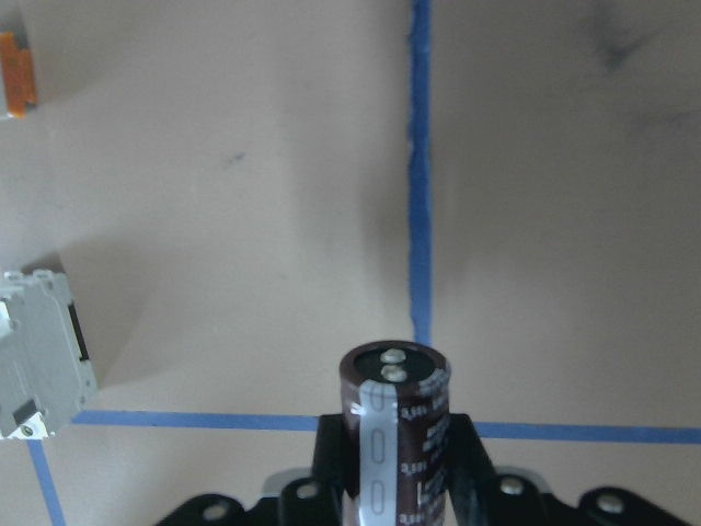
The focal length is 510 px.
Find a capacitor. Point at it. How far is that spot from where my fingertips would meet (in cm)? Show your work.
Where the fingertips would meet: pixel (392, 446), depth ≈ 16.0 cm
Capacitor: pixel (392, 380), depth ≈ 12.8 cm
Ahead = object depth - fingertip depth = 12.8 - 16.0 = -3.2 cm
Right of the fingertips ≈ -0.2 cm
Down from the fingertips ≈ -2.8 cm
Total distance = √(ahead² + right² + down²) = √((-3.2)² + (-0.2)² + (-2.8)²) = 4.3 cm
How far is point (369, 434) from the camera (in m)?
0.130
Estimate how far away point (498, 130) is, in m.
0.219
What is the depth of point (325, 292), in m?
0.252
